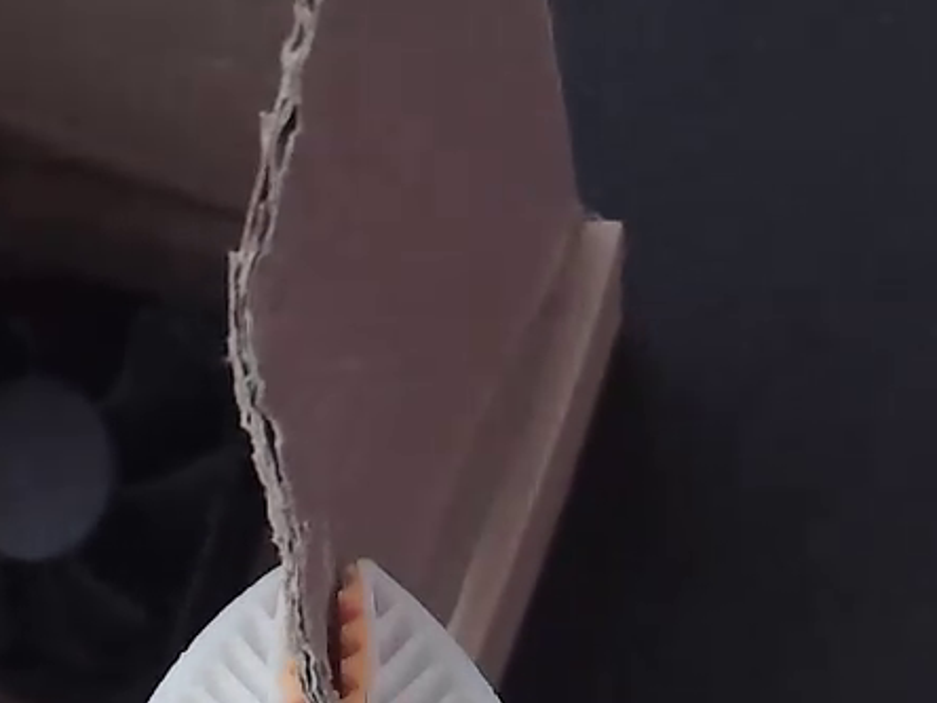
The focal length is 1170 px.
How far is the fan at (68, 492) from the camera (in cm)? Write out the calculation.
Actual span ≈ 9.5 cm
Edges: (19, 690), (118, 293)
Apparent span = √((118 - 19)² + (690 - 293)²) = 409 px
Depth = focal length × actual span / apparent span = 1170 × 9.5 / 409 = 27.2 cm
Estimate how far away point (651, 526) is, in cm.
25.0
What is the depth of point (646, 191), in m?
0.259
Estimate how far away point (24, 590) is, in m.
0.254
